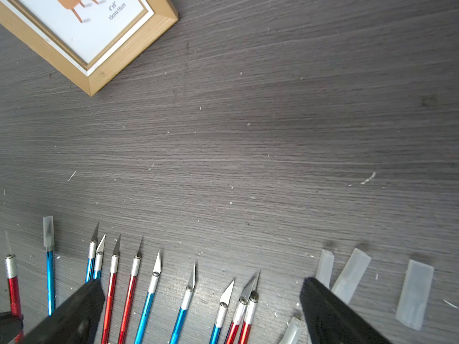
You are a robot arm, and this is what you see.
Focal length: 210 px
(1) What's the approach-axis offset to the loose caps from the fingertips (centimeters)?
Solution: 3.0 centimetres
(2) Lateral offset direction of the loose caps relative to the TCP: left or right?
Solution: right
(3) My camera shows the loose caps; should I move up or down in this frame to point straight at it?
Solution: down
